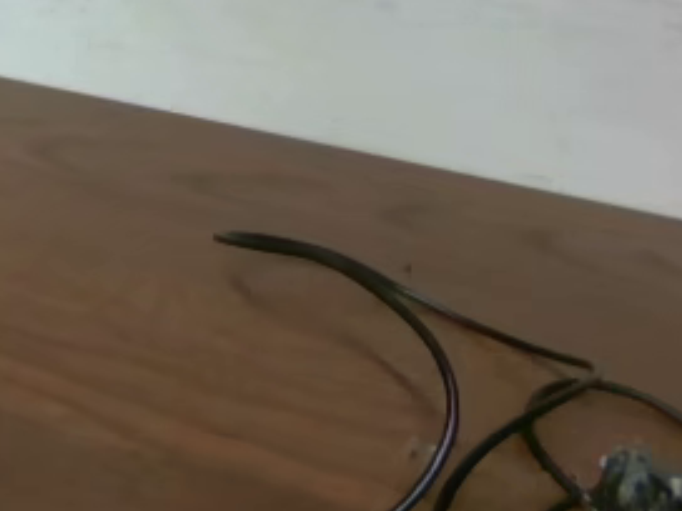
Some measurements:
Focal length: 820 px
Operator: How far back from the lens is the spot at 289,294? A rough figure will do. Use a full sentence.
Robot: Measured from the camera, the spot at 289,294 is 44 centimeters away.
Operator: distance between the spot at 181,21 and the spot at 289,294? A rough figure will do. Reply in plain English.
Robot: Straight-line distance, the spot at 181,21 to the spot at 289,294: 25 centimeters.
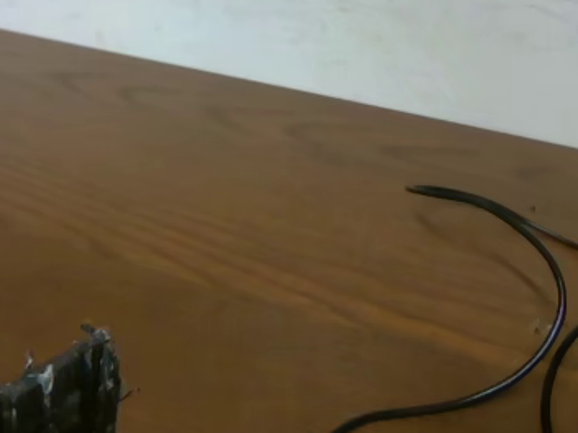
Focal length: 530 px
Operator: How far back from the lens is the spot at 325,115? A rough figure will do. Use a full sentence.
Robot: Measured from the camera, the spot at 325,115 is 58 centimeters away.
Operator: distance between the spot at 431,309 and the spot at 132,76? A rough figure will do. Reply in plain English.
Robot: Straight-line distance, the spot at 431,309 to the spot at 132,76: 47 centimeters.
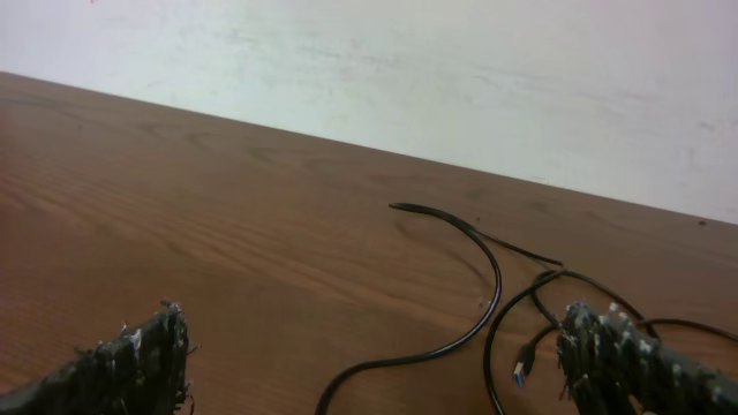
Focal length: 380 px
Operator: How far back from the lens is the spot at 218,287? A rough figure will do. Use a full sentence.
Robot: Measured from the camera, the spot at 218,287 is 32 centimeters away.
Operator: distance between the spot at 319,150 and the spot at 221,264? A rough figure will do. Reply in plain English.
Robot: Straight-line distance, the spot at 319,150 to the spot at 221,264: 29 centimeters.
